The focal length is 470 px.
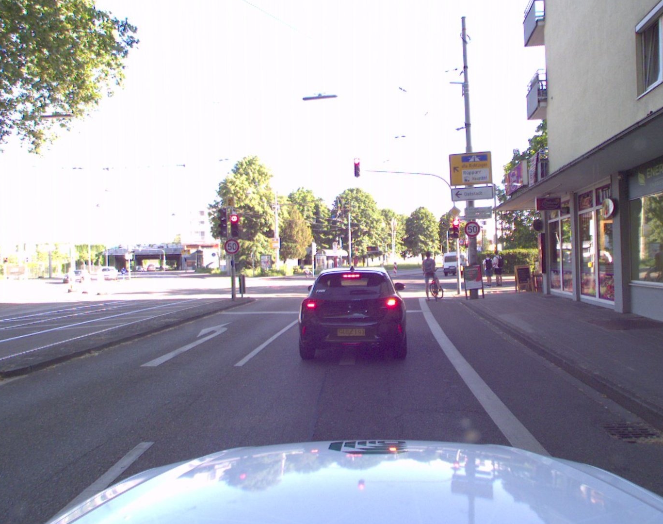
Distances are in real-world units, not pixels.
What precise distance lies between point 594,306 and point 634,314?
2.02m

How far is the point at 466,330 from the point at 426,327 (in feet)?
3.09

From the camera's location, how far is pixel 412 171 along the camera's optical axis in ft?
67.7

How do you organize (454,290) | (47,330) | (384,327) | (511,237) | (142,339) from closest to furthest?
1. (384,327)
2. (142,339)
3. (47,330)
4. (454,290)
5. (511,237)

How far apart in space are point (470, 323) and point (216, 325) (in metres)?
6.13

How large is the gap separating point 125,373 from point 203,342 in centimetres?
248

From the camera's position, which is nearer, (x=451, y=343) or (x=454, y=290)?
(x=451, y=343)

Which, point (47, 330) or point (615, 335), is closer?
point (615, 335)

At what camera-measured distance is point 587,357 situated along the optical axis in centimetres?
630

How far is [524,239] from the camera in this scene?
37293 mm

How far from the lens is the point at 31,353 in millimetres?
7791

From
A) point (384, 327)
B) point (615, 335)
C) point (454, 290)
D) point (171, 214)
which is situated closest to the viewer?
point (384, 327)

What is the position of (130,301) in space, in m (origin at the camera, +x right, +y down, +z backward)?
(-8.81, 1.73, -21.54)

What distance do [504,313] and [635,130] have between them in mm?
5800

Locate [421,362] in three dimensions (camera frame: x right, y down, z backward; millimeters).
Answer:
(1369, 1482, -6951)

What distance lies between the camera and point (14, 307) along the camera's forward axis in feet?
69.4

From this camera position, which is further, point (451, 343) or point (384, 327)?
point (451, 343)

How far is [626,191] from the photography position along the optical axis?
1012 cm

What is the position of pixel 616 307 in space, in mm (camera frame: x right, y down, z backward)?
(6656, 1056, -10515)

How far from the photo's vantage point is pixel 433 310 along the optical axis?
45.6ft

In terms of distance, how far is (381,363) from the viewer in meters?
6.94

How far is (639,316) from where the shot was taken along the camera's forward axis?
9.47 meters

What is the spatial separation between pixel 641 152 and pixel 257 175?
54448 mm
